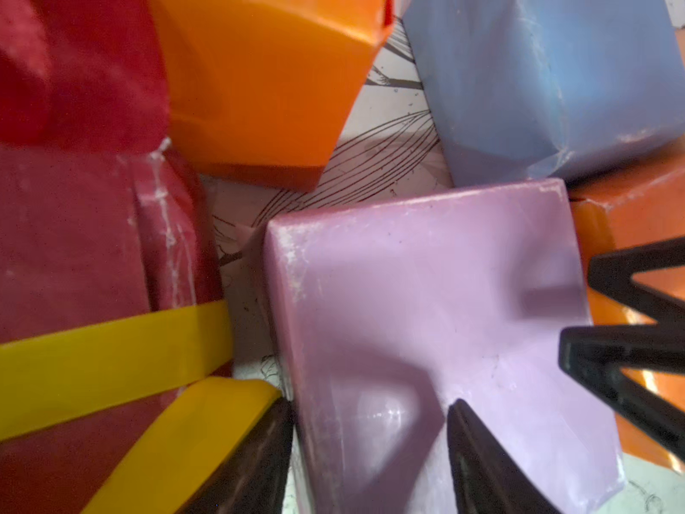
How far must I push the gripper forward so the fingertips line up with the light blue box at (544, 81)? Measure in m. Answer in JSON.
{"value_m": 0.089}
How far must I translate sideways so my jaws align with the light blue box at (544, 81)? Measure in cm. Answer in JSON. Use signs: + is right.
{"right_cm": 7.9}
